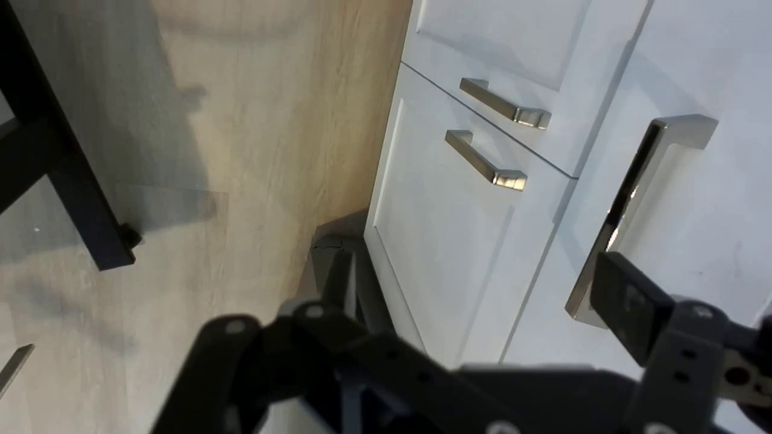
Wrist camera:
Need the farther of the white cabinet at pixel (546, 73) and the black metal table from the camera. black metal table
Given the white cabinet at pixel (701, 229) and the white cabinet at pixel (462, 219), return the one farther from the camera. white cabinet at pixel (462, 219)
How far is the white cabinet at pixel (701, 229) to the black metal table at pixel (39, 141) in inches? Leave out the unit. 34.9
